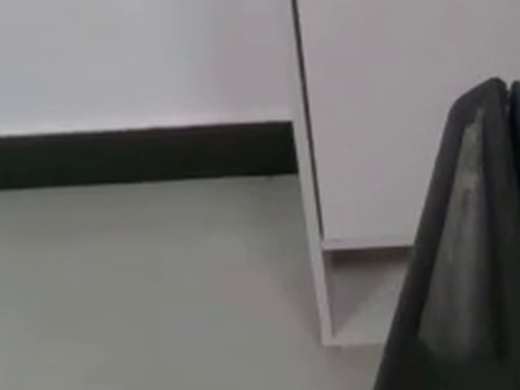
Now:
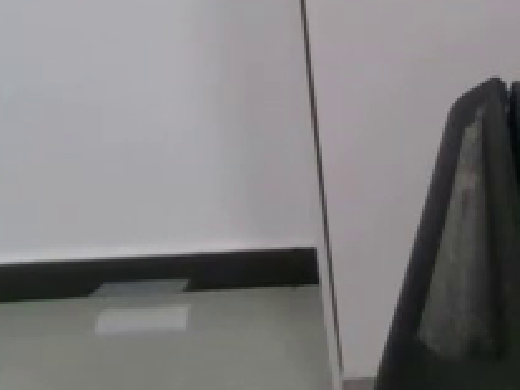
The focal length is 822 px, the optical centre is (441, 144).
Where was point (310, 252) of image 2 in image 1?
[287, 128]
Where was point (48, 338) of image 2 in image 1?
out of view
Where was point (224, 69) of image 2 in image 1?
out of view
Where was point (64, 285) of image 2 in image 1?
out of view
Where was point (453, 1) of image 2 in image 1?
out of view
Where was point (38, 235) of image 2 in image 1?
out of view
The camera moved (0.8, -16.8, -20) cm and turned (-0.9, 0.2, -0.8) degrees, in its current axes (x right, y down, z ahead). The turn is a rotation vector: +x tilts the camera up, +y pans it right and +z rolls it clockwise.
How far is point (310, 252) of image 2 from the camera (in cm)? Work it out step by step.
Match in image 1: (287, 128)
Lens distortion: small
Without the rotation = (287, 128) rotated by (0.9, -0.2, 0.8) degrees = (284, 113)
Disparity in y = 113 − 252 = -139 px
Pixels from centre = 113 − 144 = -31 px
Depth = (focal length × move down − pixels from centre × move ahead) / disparity = (822 × (-16.8) − (-31) × (-20)) / (-139) = (-13809.6 − 620) / (-139) = -14429.6 / (-139) = 103.8 cm
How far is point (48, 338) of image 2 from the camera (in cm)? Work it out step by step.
Match in image 1: out of view, so can't triangulate
Depth ≈ 100.2 cm
